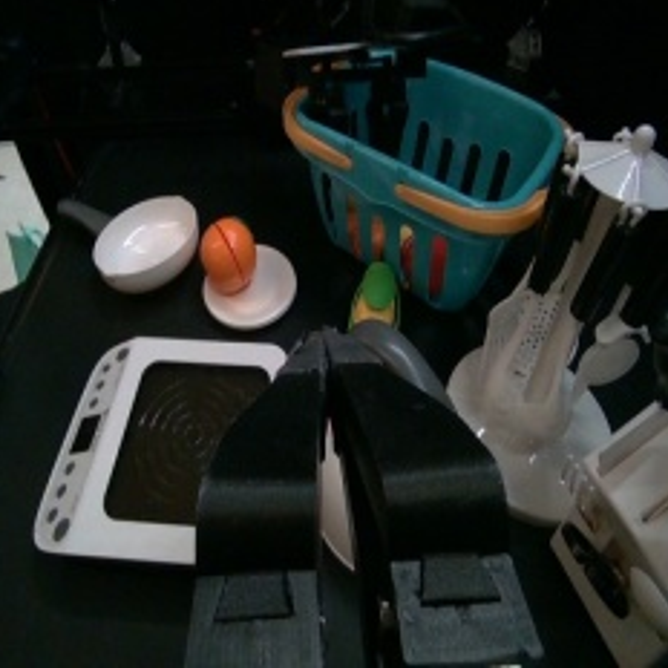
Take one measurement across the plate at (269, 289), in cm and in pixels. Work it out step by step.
Actual size ≈ 9.6 cm
Edge pixels: (217, 315), (288, 267)
Size in the image = √((288 − 217)² + (315 − 267)²) = 86 px
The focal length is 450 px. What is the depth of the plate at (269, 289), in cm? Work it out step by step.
Distance = focal length × actual size / size in the image = 450 × 9.6 / 86 = 50.2 cm
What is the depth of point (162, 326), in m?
0.531
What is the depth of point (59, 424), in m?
0.453
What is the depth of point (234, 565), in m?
0.071
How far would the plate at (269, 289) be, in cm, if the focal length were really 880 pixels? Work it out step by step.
Distance = focal length × actual size / size in the image = 880 × 9.6 / 86 = 98.2 cm
